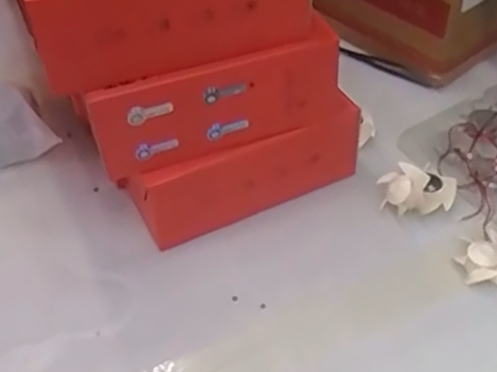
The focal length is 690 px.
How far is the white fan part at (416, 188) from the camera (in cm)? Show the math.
Edges: (377, 180), (452, 205)
Actual size ≈ 6.4 cm
Apparent size = sqrt((452 - 377)^2 + (205 - 180)^2) = 79 px
Depth = focal length * actual size / apparent size = 690 * 6.4 / 79 = 55.9 cm
